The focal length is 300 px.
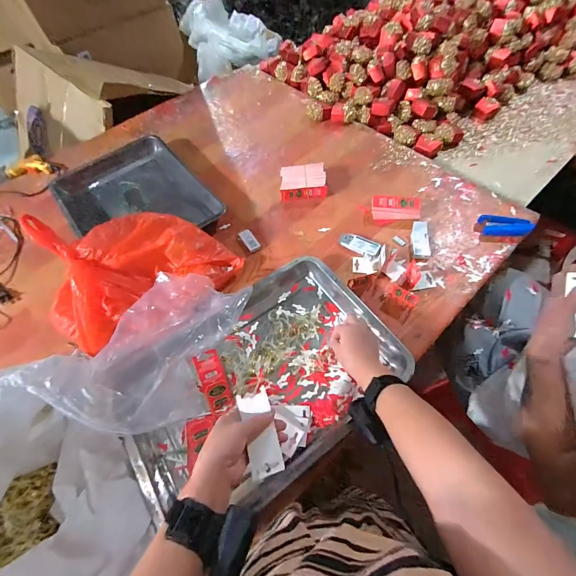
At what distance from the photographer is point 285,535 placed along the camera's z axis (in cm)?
40.0

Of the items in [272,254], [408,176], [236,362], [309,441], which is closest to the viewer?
[309,441]

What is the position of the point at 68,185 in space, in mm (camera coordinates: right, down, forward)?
(-630, -295, 893)

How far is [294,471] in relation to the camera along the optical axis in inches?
18.76

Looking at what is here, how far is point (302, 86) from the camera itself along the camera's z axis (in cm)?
109.3

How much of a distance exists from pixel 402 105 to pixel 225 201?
2.161 ft

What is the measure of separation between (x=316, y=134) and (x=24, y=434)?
99.3 cm

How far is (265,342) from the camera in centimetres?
63.8

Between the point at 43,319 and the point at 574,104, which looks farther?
the point at 574,104

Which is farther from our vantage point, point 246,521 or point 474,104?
point 474,104

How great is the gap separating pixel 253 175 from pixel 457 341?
0.730m

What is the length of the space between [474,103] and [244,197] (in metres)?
0.865

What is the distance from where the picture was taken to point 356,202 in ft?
2.667

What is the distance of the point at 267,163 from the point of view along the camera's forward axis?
3.027 feet

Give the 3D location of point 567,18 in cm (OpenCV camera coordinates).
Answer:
(104.6, -100.4, 107.3)

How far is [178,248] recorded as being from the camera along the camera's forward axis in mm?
653

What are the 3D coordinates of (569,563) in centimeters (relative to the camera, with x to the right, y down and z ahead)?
(21.2, 20.7, 22.5)

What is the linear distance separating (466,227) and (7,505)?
1014mm

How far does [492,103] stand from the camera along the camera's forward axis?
99.0 cm

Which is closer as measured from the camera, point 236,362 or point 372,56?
point 236,362

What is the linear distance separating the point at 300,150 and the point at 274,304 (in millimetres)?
540

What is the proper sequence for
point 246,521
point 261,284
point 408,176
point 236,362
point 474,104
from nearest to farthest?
point 246,521 < point 236,362 < point 261,284 < point 408,176 < point 474,104

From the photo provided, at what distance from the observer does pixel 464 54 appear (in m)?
0.969
